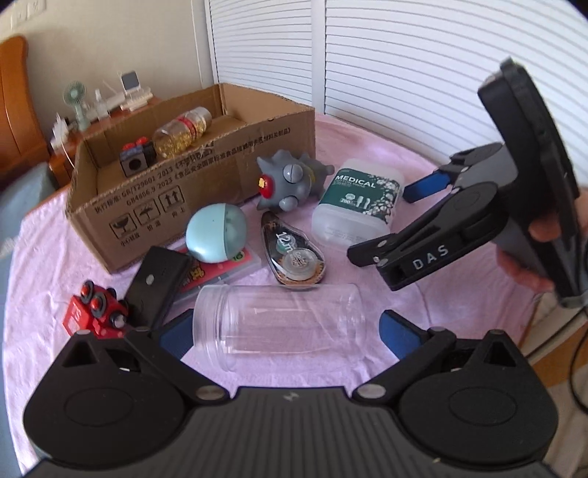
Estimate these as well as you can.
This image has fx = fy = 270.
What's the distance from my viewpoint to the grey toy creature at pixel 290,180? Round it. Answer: Somewhere near 22 centimetres.
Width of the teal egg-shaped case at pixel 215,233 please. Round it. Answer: About 5 centimetres, judging by the image.
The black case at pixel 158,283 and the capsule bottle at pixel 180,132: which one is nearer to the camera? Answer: Looks like the black case.
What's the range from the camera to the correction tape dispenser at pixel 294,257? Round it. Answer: The camera is 21 centimetres from the correction tape dispenser at pixel 294,257.
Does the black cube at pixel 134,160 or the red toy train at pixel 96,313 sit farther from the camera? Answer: The black cube is the farther one.
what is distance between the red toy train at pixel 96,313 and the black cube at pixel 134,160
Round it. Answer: Estimated: 22 centimetres.
